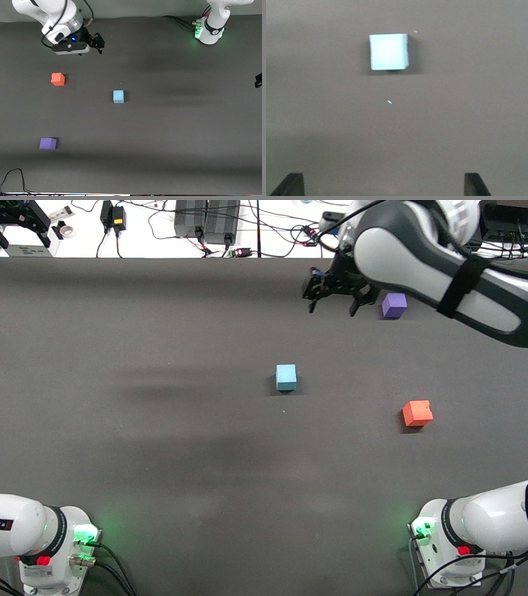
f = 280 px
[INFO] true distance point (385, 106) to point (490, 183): 0.27 m
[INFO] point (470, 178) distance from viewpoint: 0.14 m
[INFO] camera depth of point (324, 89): 0.59 m
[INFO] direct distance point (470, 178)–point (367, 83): 0.45 m
